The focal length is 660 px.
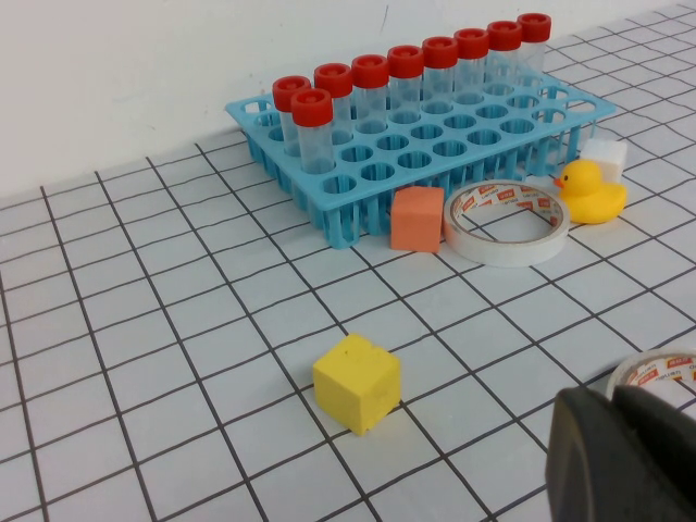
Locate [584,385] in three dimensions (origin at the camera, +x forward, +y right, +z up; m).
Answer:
(0.384, 0.135, -0.069)

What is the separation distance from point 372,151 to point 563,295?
182mm

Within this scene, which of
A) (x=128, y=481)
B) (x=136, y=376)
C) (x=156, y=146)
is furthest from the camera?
(x=156, y=146)

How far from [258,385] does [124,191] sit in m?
0.28

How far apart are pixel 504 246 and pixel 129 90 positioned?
36.2 cm

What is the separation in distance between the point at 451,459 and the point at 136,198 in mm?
367

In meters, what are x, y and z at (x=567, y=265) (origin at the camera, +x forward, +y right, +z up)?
(0.475, 0.155, 0.001)

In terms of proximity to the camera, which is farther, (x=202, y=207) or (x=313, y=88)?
(x=202, y=207)

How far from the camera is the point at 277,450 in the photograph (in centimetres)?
35.5

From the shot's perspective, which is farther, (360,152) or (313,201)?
(360,152)

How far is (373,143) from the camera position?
0.53 meters

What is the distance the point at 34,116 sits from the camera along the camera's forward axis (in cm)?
56.6

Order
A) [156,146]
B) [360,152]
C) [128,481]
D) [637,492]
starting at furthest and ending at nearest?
[156,146] → [360,152] → [128,481] → [637,492]

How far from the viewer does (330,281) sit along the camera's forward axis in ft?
1.55

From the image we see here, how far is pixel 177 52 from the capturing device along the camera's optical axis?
0.60m

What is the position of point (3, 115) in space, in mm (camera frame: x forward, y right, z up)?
(553, -288, 126)

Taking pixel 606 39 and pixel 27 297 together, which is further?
pixel 606 39

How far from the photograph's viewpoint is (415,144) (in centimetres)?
52.5

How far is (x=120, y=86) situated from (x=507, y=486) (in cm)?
46.9

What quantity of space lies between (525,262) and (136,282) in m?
0.28

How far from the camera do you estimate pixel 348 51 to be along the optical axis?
70.2 cm

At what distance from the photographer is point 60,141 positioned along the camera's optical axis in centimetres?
58.8

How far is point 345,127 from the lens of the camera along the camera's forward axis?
527mm
